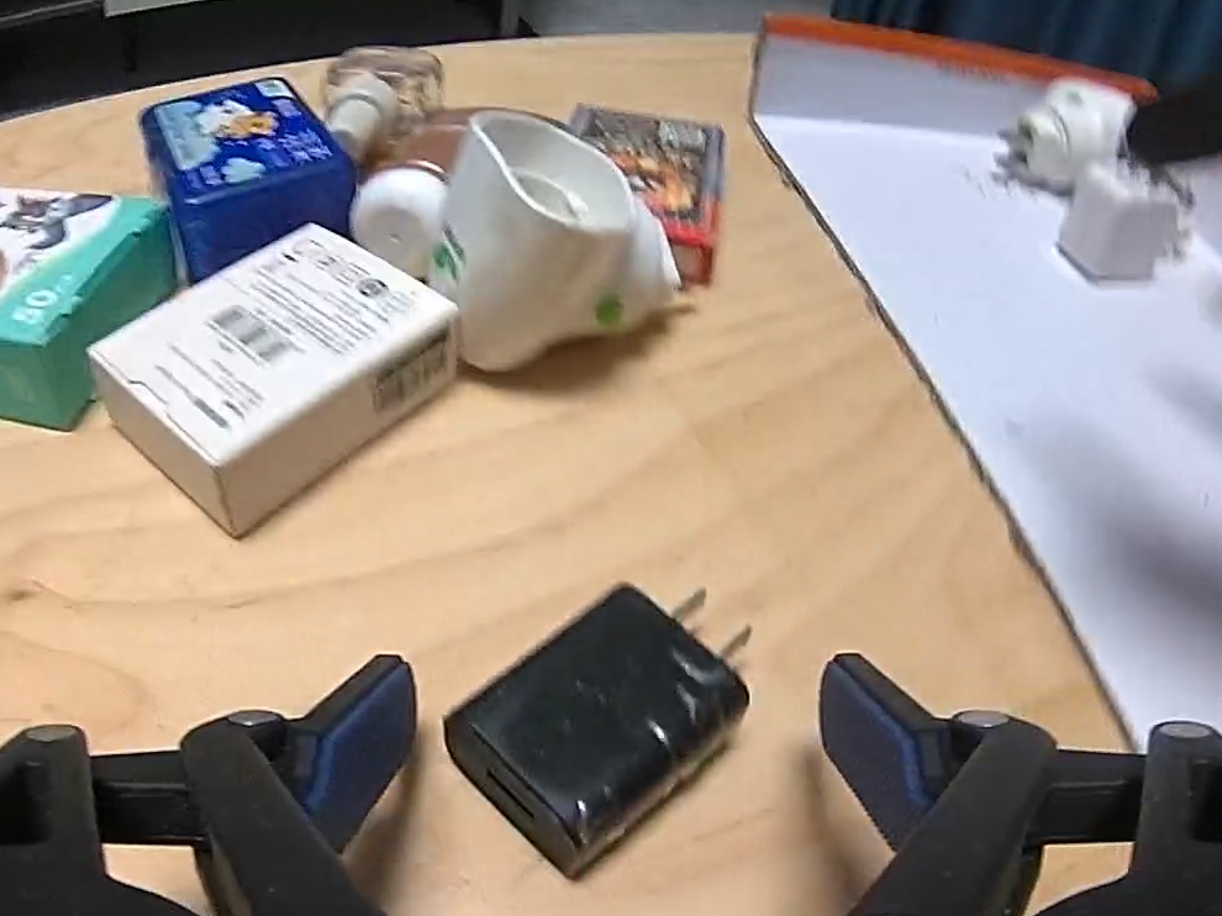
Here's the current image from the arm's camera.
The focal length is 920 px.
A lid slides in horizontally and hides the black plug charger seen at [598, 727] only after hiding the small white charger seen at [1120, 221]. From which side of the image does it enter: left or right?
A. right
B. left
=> A
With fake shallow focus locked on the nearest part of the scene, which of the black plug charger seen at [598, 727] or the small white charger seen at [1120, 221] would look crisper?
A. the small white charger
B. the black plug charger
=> B
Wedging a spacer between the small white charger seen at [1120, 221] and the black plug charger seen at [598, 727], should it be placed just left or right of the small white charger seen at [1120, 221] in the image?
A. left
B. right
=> A
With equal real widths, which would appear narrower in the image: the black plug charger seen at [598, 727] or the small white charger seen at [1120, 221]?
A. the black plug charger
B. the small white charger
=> B
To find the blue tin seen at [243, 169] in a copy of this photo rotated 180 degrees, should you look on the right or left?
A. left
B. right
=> B
